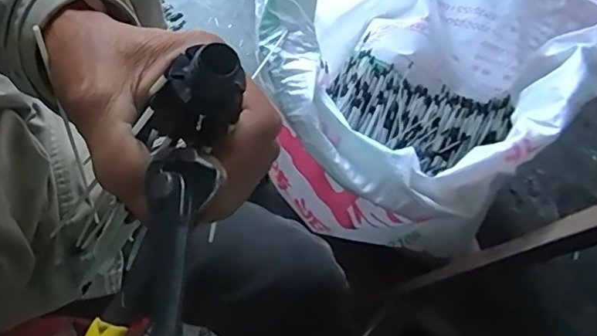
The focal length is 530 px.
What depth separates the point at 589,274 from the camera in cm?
119.6

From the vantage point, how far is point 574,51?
624 mm

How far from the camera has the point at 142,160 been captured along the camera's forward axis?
0.595 feet

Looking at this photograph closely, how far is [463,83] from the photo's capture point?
1.068m

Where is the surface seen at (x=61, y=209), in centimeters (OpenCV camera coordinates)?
(-19.4, 3.5, 40.8)

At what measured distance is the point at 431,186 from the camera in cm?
57.5

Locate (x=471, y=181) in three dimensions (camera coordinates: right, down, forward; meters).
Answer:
(0.164, 0.011, 0.586)

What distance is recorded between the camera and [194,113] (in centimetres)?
15.8

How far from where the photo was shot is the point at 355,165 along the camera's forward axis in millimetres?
572

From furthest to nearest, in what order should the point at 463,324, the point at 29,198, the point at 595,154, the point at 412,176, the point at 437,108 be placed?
the point at 595,154
the point at 437,108
the point at 463,324
the point at 412,176
the point at 29,198

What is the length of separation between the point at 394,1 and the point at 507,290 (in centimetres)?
65.3

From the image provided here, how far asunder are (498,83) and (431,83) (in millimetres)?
169

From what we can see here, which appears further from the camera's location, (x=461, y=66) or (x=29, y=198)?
(x=461, y=66)

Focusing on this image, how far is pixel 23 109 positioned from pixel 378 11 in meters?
0.716

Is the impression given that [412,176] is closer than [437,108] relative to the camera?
Yes

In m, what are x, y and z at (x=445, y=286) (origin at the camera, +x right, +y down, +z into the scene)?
(0.232, 0.196, 0.996)

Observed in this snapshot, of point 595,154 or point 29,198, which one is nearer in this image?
point 29,198

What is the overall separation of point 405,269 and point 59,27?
92.8 cm

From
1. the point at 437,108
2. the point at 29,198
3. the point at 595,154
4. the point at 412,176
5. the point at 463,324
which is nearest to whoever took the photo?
the point at 29,198

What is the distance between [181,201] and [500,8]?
79.3cm

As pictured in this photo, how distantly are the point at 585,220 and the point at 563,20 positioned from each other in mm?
277

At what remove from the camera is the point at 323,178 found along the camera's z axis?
2.654 ft

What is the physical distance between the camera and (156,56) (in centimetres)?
19.9
